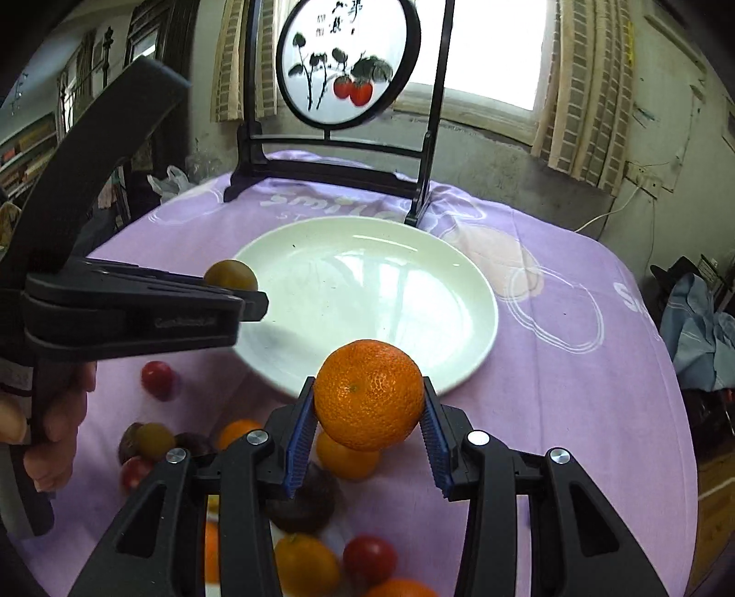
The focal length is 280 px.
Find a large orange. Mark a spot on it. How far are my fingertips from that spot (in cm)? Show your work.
Where the fingertips would meet: at (371, 391), depth ≈ 12.9 cm
Large orange: at (368, 386), depth ≈ 9.3 cm
Ahead = object depth - fingertip depth = 9.3 - 12.9 = -3.6 cm
Right of the fingertips ≈ -0.1 cm
Down from the fingertips ≈ -1.2 cm
Straight-line distance = √(ahead² + right² + down²) = √((-3.6)² + (-0.1)² + (-1.2)²) = 3.8 cm
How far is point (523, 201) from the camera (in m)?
0.884
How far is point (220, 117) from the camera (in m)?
0.794
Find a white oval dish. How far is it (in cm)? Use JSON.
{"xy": [340, 280], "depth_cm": 29.1}
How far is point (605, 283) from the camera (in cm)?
33.4
